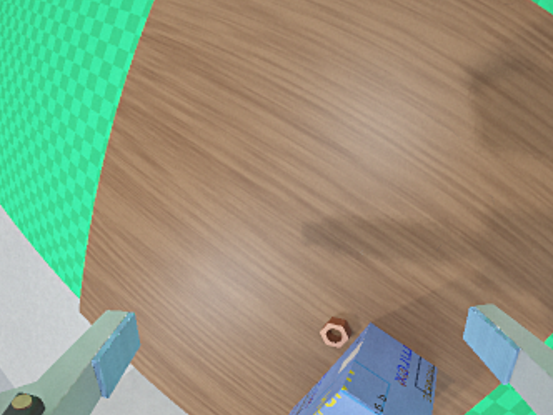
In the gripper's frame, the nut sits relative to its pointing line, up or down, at 2.5 inches down.
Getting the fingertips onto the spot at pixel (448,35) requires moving 3.0 inches right, 4.4 inches up and 2.8 inches forward.
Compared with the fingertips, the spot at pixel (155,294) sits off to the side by 4.2 inches left.
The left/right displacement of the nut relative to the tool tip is 1.1 inches right.
